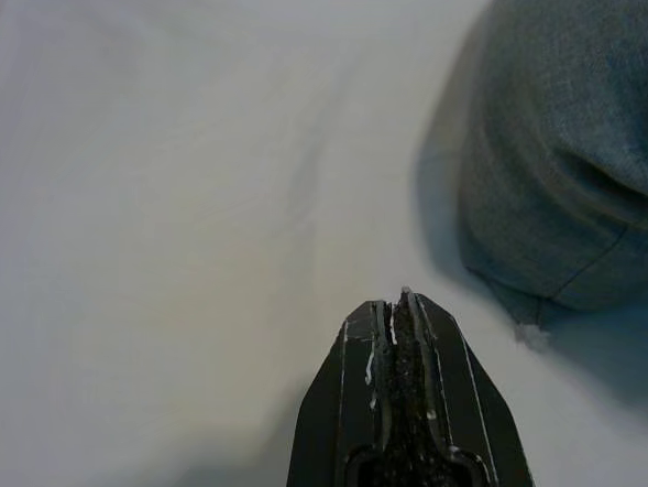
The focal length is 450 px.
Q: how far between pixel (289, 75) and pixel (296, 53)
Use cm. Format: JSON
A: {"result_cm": 3}
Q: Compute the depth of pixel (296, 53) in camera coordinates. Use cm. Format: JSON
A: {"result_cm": 37}
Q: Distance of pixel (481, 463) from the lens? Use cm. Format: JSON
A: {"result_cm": 6}
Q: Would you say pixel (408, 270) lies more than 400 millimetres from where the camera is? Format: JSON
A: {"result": false}
